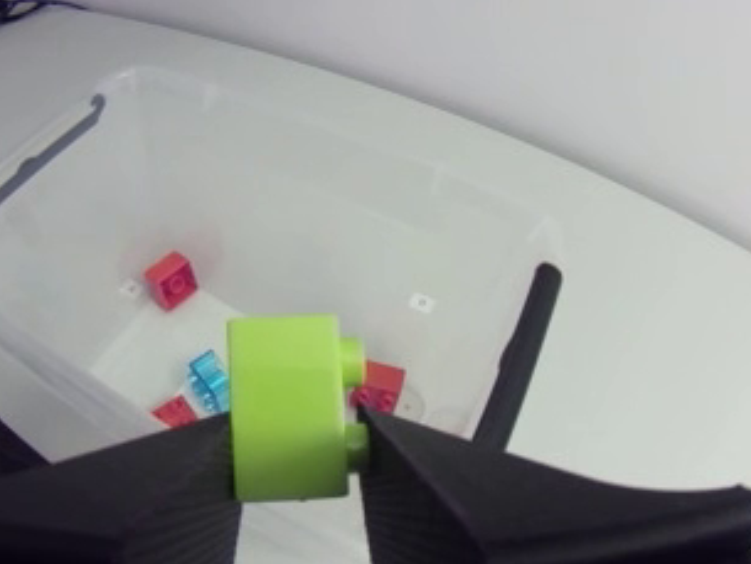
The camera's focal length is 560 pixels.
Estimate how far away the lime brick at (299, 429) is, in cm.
9.8
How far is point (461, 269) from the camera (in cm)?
29.5
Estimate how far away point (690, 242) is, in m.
0.495
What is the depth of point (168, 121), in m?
0.336
